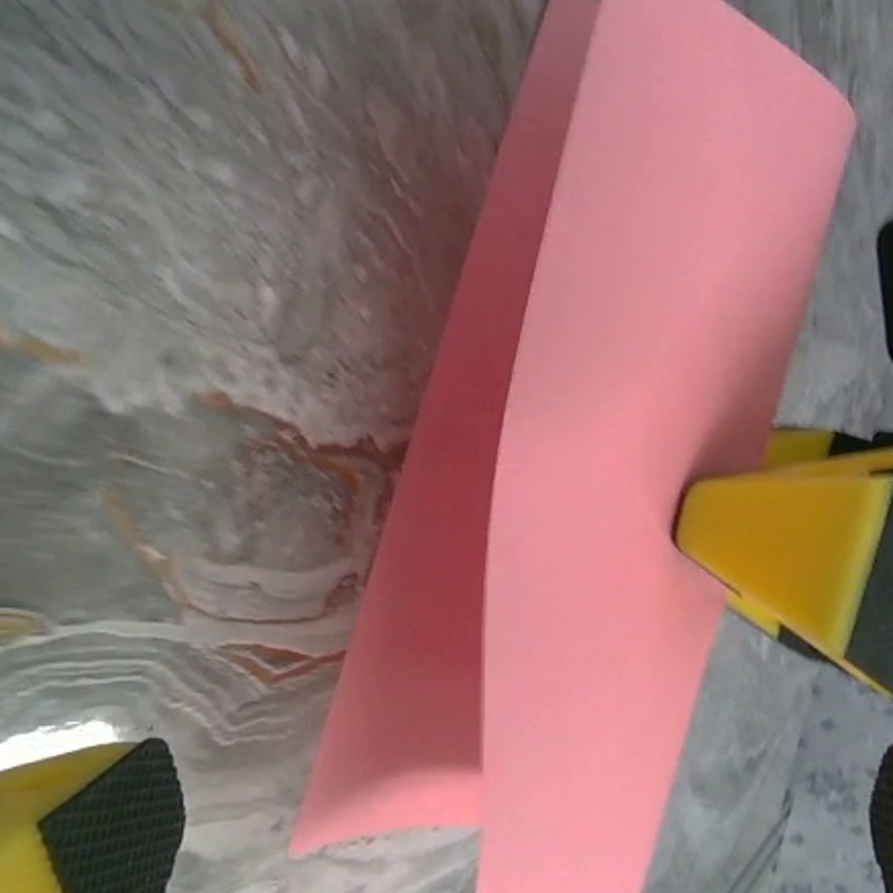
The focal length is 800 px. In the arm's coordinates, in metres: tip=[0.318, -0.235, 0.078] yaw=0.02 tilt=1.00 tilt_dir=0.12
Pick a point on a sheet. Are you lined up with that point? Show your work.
Sheet: pixel (626, 506)
Going straight down, the gripper lands at: (182, 630)
Error right in the picture ≈ 0.079 m
Error up in the picture ≈ 0.002 m
Picture right, in the arm's axes = (cos(yaw), sin(yaw)) = (cos(0.02), sin(0.02)) = (1.000, 0.020)
Picture up, in the arm's axes = (-sin(yaw), cos(yaw)) = (-0.020, 1.000)
Move = error right × picture right + error up × picture up = 0.079 × (1.000, 0.020) + 0.002 × (-0.020, 1.000) = (0.079, 0.004) m
Goal = tip + move = (0.318, -0.235) + (0.079, 0.004) = (0.397, -0.231) m
Distance to move = √(0.079² + 0.004²) = 0.079 m
Lined up (within 0.02 m)? 0.079 ≥ 0.02, so no
